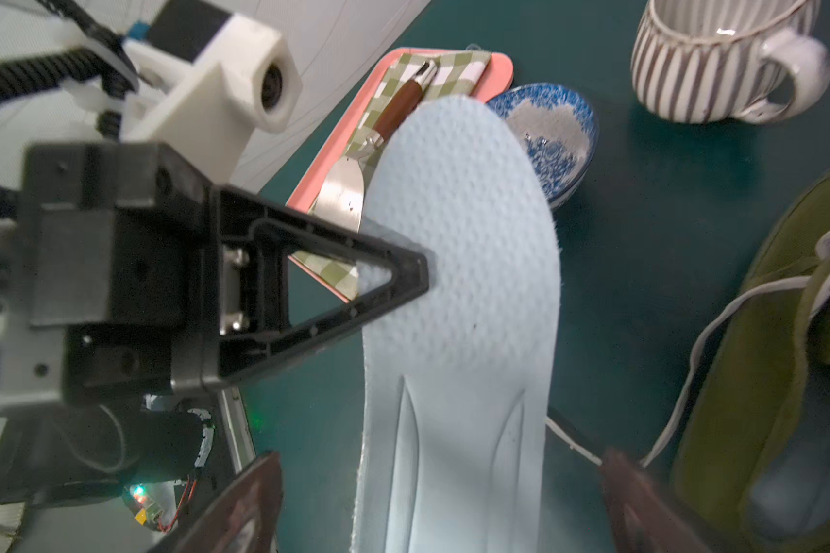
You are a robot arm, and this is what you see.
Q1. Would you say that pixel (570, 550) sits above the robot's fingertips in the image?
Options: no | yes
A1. no

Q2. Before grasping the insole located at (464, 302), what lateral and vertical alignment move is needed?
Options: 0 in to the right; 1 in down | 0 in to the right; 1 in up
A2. 0 in to the right; 1 in up

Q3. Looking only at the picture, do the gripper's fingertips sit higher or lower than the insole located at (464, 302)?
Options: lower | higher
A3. lower

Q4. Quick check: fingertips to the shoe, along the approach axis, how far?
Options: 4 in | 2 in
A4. 2 in

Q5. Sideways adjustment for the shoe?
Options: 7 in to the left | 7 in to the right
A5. 7 in to the right

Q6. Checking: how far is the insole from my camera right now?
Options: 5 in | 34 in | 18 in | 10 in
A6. 5 in

